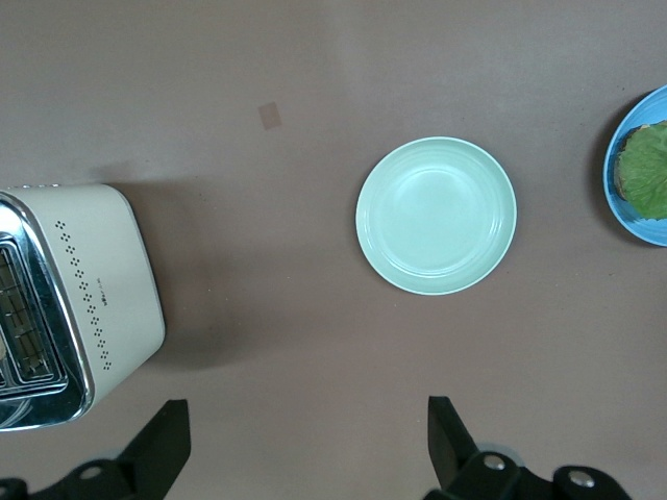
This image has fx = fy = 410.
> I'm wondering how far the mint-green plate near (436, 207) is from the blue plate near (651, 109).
Estimated: 27.7 cm.
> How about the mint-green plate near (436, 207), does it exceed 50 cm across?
No
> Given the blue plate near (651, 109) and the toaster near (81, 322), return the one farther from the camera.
Farther: the blue plate
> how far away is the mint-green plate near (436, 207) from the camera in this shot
Its depth is about 52.0 cm.
